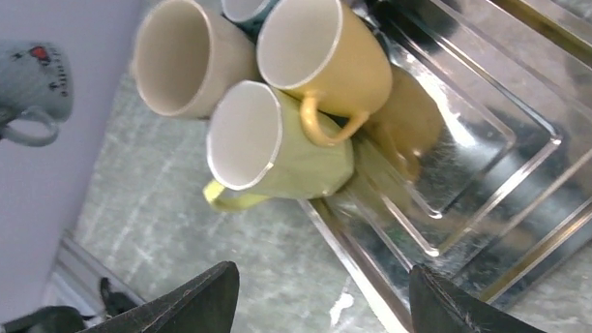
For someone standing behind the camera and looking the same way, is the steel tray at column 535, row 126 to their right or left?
Right.
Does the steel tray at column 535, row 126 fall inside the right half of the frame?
Yes.
